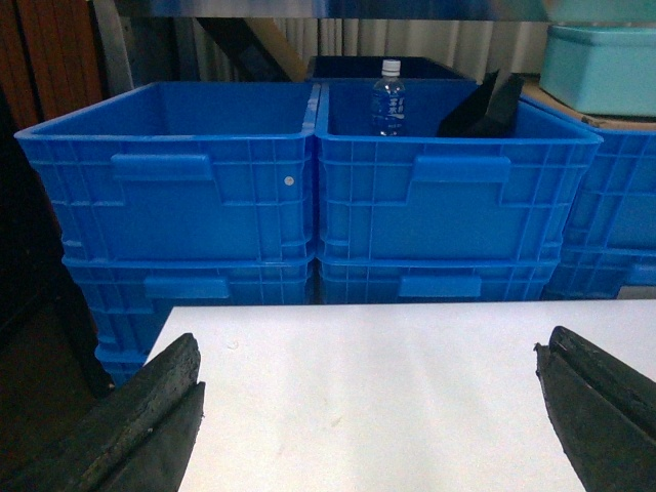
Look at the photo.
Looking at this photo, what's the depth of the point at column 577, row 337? The depth is 9 cm.
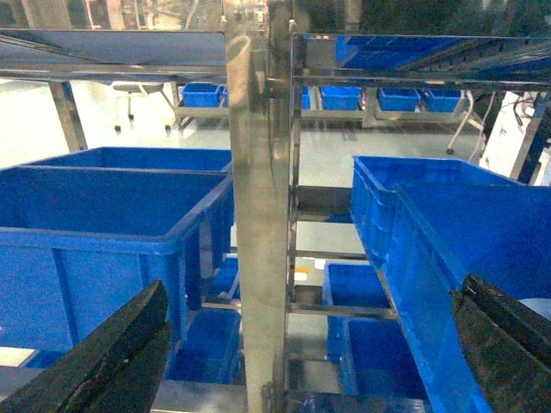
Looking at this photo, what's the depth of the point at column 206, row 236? The depth is 52 cm.
